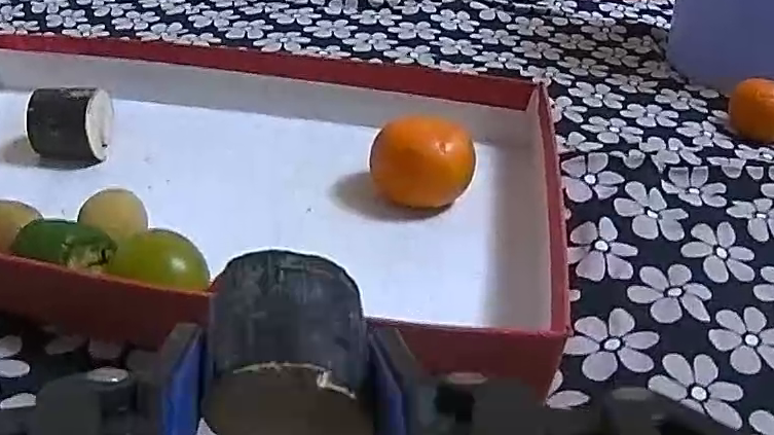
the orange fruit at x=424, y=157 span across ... 0.05 m
